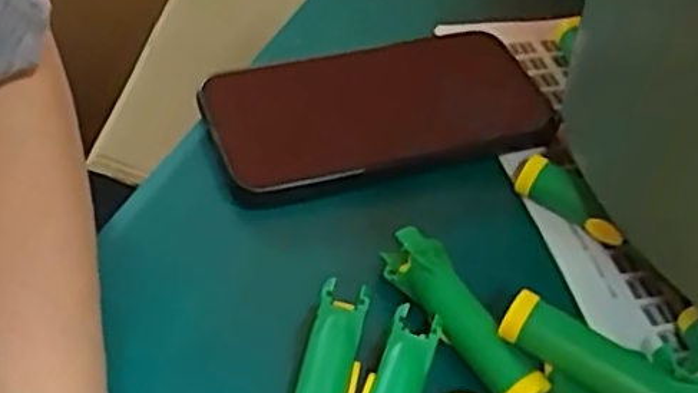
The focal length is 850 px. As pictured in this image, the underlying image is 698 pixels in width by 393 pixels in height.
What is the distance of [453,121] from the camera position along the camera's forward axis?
412mm

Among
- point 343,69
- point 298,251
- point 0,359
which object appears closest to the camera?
point 0,359

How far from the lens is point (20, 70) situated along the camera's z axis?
11.79 inches

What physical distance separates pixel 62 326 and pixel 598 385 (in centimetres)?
18.4

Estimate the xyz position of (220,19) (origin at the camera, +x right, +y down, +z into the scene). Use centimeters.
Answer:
(-13.2, -18.0, 86.1)

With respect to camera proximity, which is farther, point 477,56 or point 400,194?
point 477,56

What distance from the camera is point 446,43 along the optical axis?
1.461ft

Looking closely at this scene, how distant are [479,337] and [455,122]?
0.421 ft

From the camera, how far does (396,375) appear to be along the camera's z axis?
1.006 feet

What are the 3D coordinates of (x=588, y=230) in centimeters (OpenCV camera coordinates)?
(10.3, 1.5, 37.0)

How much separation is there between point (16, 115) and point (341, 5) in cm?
34.4

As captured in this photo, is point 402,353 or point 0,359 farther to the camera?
point 402,353

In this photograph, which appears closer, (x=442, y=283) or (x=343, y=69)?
(x=442, y=283)

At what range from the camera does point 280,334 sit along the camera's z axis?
0.328m

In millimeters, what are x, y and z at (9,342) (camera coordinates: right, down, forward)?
(-104, 45, 256)

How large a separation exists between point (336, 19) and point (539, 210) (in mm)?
285

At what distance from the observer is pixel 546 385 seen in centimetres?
30.6

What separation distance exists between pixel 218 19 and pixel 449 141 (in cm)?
52.0

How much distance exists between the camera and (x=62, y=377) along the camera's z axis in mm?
257

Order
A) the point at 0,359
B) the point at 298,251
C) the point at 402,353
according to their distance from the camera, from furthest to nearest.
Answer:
the point at 298,251, the point at 402,353, the point at 0,359

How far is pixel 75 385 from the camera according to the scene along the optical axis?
0.258 meters

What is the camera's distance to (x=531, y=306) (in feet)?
1.008
